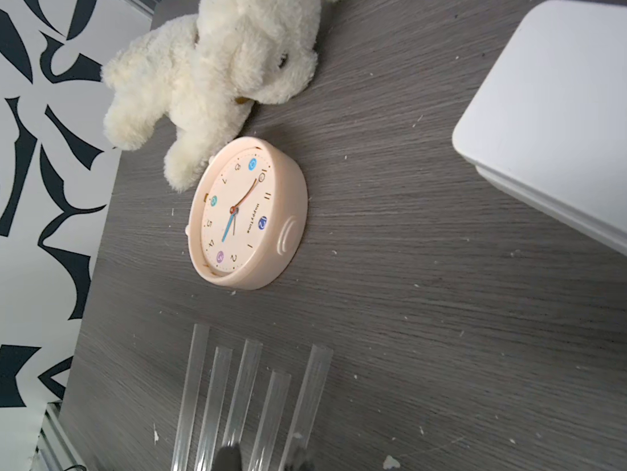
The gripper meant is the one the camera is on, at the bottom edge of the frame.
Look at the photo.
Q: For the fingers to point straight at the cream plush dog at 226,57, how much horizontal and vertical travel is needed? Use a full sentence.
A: To center the cream plush dog at 226,57 on the tool axis, the gripper moves 41 millimetres to the left and 78 millimetres up.
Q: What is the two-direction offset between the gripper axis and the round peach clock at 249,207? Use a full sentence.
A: To line the gripper up with the round peach clock at 249,207 in its own frame, it should move 26 millimetres to the left and 25 millimetres down.
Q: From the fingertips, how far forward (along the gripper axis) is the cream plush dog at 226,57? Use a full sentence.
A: Projected onto the approach axis, the distance from the fingertips to the cream plush dog at 226,57 comes to 248 millimetres.
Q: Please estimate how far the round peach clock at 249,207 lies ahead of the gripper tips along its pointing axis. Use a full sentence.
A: For the fingertips to be even with the round peach clock at 249,207, the arm must advance 232 millimetres.
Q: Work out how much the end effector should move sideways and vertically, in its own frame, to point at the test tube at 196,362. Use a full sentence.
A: To line the gripper up with the test tube at 196,362 in its own frame, it should move 83 millimetres to the left and 176 millimetres down.
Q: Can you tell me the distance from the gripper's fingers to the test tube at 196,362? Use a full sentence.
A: The distance separating the test tube at 196,362 from the fingertips is 300 millimetres.
